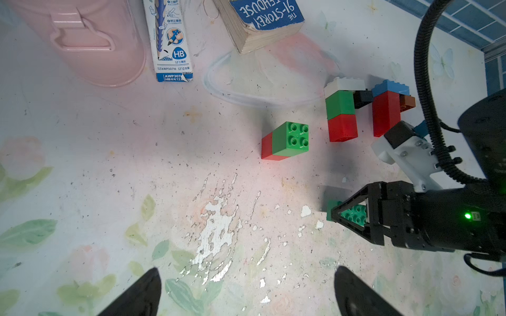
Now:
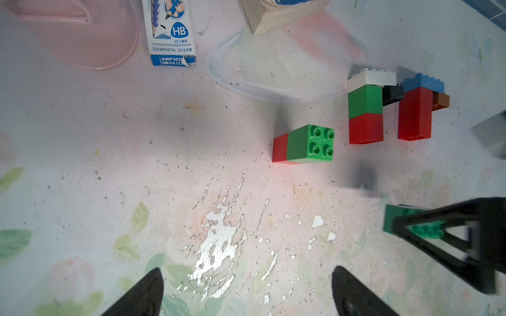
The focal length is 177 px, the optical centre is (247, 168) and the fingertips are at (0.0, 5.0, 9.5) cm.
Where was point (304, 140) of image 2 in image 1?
[284, 134]
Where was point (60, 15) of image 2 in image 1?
[91, 46]
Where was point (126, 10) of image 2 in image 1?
[137, 40]
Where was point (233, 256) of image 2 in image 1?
[230, 242]
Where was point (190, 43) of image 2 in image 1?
[188, 62]
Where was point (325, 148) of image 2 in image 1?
[301, 140]
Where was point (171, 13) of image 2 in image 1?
[172, 40]
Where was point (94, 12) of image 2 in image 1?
[116, 42]
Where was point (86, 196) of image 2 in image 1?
[102, 191]
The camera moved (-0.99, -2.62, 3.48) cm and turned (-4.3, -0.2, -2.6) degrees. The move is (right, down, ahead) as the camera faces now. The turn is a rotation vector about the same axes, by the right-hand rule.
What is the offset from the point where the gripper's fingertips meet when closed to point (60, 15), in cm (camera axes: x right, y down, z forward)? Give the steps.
Match in image 1: (91, 46)
Lens distortion: small
Corrected for the turn = (91, 46) rotated by (4.3, 0.2, 2.6) degrees = (89, 18)
Disparity in x = 89 − 60 = 29 px
Pixels from centre = 89 − 247 = -158 px
Depth = (focal length × move right − pixels from centre × move ahead) ÷ disparity = (177 × (-0.99) − (-158) × 3.48) ÷ 29 = (-175.23 − (-549.84)) ÷ 29 = 374.61 ÷ 29 = 12.9 cm
Right of the camera ≈ -13.5 cm
Down from the camera ≈ -10.5 cm
From the fingertips = (right, down, depth) − fingertips = (-13.5, -10.5, 12.9) − (0.0, 5.0, 9.5) = (-13.5, -15.5, 3.4) cm
Between the fingers? no
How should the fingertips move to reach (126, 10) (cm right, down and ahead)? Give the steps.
Match in image 1: (137, 40)
Lens distortion: small
Corrected for the turn = (137, 40) rotated by (4.3, 0.2, 2.6) degrees = (138, 14)
Disparity in x = 138 − 126 = 12 px
Pixels from centre = 138 − 247 = -109 px
Depth = (focal length × move right − pixels from centre × move ahead) ÷ disparity = (177 × (-0.99) − (-109) × 3.48) ÷ 12 = (-175.23 − (-379.32)) ÷ 12 = 204.09 ÷ 12 = 17.0 cm
Right of the camera ≈ -11.6 cm
Down from the camera ≈ -14.2 cm
From the fingertips = (right, down, depth) − fingertips = (-11.6, -14.2, 17.0) − (0.0, 5.0, 9.5) = (-11.6, -19.2, 7.5) cm
Between the fingers? no
